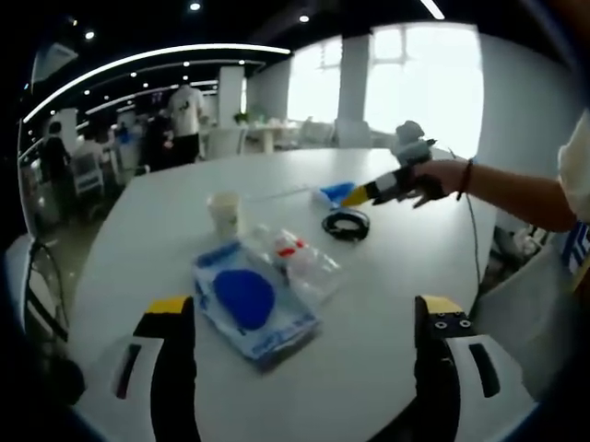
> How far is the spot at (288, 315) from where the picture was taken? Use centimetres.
Around 23.1 cm.
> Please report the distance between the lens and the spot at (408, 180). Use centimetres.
The spot at (408, 180) sits about 27.9 cm away.
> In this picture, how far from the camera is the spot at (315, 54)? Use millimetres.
The depth is 2936 mm.
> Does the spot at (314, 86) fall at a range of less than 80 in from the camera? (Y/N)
N.
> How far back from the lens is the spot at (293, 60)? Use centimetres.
Around 346.2 cm.
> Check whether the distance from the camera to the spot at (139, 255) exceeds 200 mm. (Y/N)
Y.
